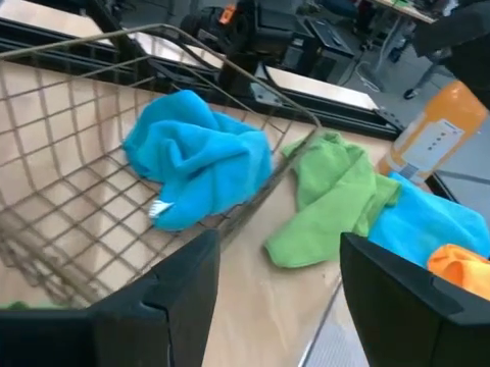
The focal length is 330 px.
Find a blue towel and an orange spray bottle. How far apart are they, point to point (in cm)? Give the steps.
Blue towel: pixel (195, 151), depth: about 32.0 cm
Orange spray bottle: pixel (449, 120), depth: about 47.4 cm
Gap in the image plane: about 34.6 cm
Depth gap = 47.4 - 32.0 = 15.4 cm
Total distance = sqrt(gap in the image plane^2 + depth gap^2) = sqrt(34.6^2 + 15.4^2) = 37.9 cm
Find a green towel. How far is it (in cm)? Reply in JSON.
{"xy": [345, 194], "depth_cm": 42.0}
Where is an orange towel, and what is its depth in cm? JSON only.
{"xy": [458, 265], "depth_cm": 37.7}
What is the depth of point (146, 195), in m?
0.356
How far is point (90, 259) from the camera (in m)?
0.287
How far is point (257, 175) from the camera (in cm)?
34.0
